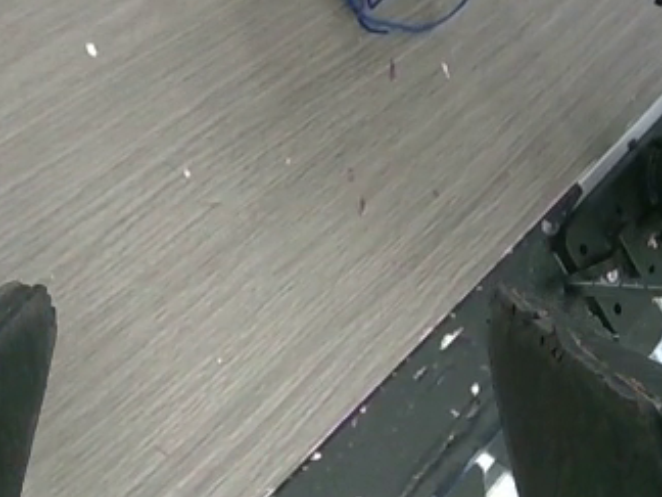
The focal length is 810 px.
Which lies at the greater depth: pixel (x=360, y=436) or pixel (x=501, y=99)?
It would be pixel (x=501, y=99).
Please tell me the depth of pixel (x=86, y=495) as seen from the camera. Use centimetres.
Somewhere near 29.3 cm.
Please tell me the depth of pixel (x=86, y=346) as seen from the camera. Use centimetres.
Around 29.8 cm.
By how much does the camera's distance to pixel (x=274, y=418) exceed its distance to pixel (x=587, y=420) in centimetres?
23.3 cm, approximately.
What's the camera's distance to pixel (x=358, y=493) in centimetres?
About 35.7 cm.
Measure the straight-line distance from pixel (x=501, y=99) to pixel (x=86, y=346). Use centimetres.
Best guess: 25.7 cm.
